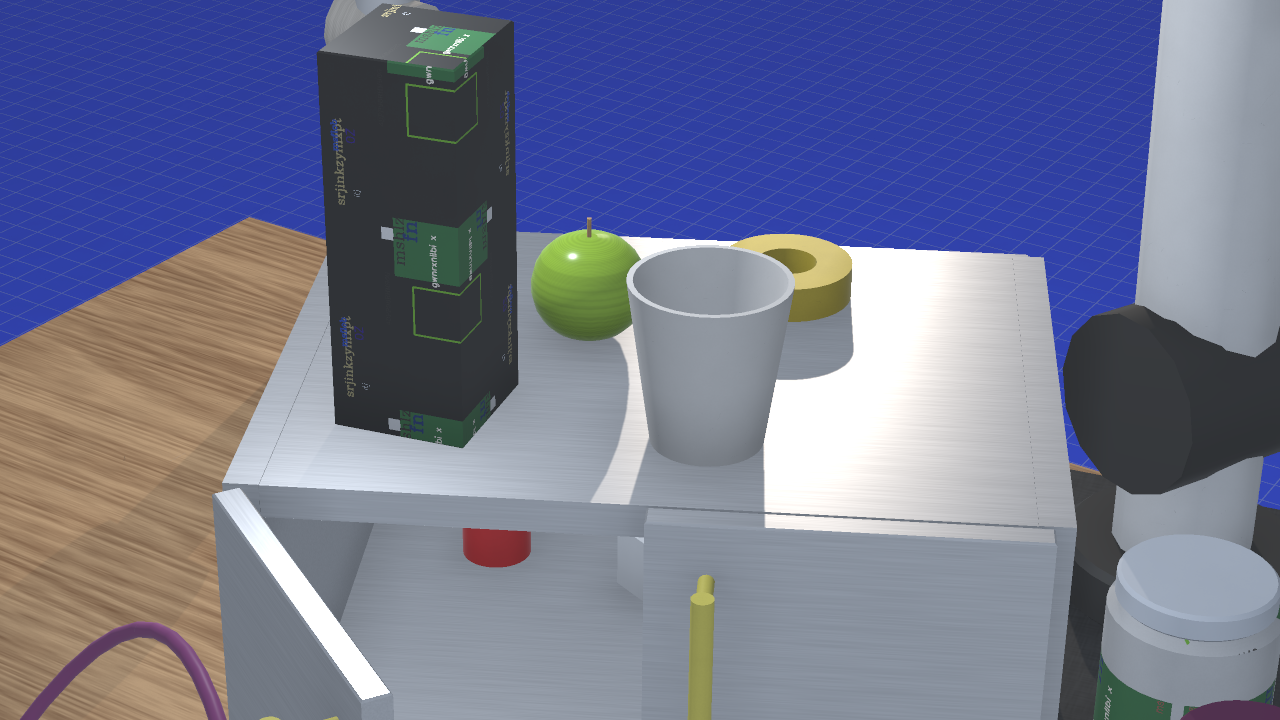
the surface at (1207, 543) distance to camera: 1.33 m.
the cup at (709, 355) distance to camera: 1.19 m.
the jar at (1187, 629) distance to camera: 1.28 m.
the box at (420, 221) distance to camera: 1.19 m.
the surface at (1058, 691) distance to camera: 1.22 m.
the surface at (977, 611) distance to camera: 1.18 m.
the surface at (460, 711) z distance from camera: 1.35 m.
